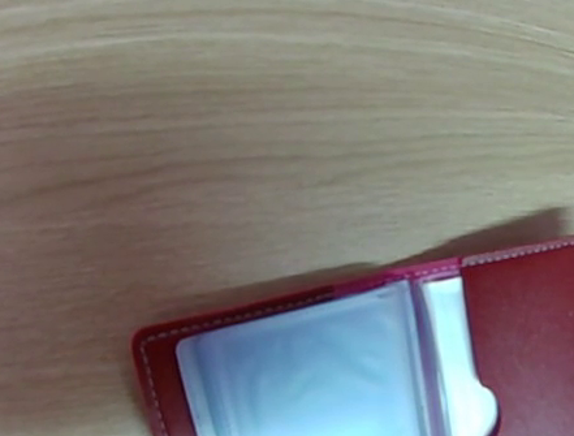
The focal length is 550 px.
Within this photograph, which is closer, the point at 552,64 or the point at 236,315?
the point at 236,315

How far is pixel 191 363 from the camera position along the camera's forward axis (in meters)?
0.133

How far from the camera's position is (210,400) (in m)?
0.133

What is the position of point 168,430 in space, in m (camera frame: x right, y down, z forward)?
(-0.032, 0.054, 0.133)

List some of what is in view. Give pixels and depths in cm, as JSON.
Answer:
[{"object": "open card holder", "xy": [538, 381], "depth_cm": 16.3}]

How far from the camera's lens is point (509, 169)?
176 millimetres

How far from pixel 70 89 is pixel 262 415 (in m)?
0.102

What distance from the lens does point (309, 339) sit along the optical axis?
0.143m

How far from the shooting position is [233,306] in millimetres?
147

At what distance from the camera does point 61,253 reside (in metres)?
0.135

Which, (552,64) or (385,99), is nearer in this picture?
(385,99)

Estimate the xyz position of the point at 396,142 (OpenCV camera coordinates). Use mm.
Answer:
(33, -23, 164)

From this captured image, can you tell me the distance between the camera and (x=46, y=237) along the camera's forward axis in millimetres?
134

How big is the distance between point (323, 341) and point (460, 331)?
1.78 inches

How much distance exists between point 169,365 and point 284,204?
0.176ft

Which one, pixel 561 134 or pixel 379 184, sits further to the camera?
pixel 561 134

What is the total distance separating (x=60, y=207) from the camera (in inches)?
5.35

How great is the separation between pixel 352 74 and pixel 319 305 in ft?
0.227
